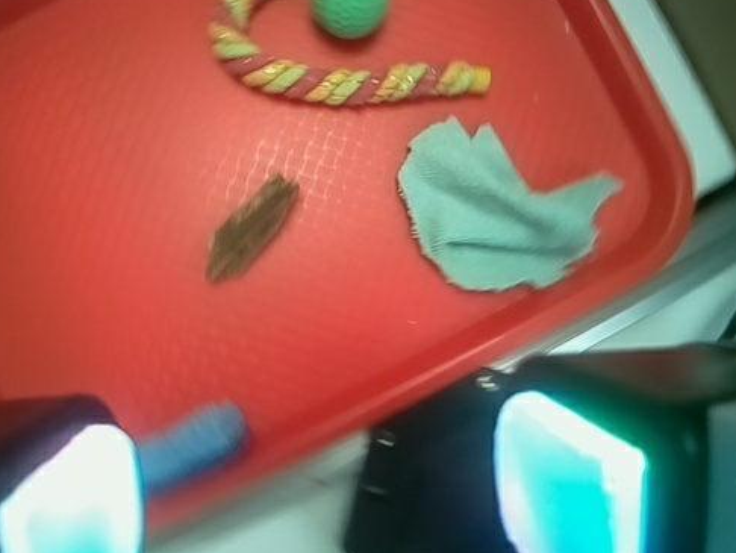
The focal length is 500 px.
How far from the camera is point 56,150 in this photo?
0.26 metres

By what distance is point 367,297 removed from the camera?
272 millimetres

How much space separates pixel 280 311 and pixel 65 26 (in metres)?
0.21

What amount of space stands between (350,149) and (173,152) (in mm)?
97

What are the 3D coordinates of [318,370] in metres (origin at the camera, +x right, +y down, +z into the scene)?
(-0.026, 0.051, 0.271)

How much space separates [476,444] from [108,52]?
29.0 cm

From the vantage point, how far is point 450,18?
0.920 feet

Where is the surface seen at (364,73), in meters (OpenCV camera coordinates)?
(-0.001, -0.107, 0.260)

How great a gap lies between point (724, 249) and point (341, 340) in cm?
22.6

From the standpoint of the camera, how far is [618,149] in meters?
0.29

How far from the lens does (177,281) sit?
26.3 cm

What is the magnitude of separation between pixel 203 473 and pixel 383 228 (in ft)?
0.52

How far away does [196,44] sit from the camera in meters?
0.27

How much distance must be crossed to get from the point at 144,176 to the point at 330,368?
0.480 feet

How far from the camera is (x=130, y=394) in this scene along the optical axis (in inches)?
10.31

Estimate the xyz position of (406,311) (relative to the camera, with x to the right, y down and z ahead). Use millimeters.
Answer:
(21, 19, 275)

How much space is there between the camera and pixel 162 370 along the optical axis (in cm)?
26.3

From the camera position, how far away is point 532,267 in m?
0.27
